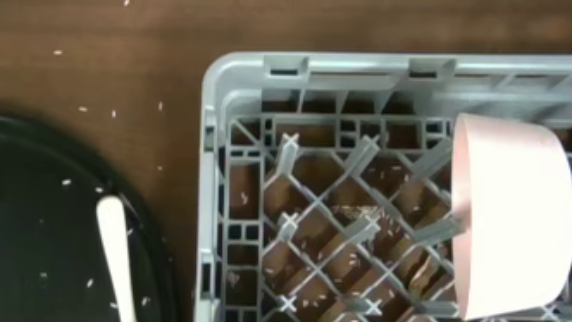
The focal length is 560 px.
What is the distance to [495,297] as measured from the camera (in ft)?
0.985

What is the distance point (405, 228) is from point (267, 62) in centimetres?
16.7

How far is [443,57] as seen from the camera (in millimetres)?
394

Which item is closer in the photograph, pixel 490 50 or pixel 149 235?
pixel 149 235

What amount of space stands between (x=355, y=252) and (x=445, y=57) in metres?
0.160

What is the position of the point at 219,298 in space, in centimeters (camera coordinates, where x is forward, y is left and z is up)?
(41.4, 5.0, -10.4)

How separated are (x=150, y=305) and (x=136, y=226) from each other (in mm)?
64

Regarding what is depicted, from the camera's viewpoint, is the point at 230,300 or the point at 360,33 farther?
the point at 360,33

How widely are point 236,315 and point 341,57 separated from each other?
0.205 metres

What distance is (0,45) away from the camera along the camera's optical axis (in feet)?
1.577

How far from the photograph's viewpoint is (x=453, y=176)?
15.56 inches

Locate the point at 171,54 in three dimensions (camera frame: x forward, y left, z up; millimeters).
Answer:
(490, 101, 93)

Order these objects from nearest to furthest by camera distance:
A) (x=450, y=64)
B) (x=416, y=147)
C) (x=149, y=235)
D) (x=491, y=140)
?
(x=491, y=140)
(x=450, y=64)
(x=149, y=235)
(x=416, y=147)

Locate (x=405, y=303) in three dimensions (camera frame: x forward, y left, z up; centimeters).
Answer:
(44.6, -9.2, -11.2)

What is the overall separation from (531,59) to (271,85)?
17.2 cm

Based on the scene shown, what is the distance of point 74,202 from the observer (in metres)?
0.445

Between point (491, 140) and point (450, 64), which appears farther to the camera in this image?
point (450, 64)

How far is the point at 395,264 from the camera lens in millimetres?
435

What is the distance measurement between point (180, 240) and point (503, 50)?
0.316 m

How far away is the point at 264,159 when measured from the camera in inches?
18.01

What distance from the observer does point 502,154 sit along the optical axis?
303 mm

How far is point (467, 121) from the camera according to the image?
1.046 ft

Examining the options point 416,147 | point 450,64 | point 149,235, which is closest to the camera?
point 450,64
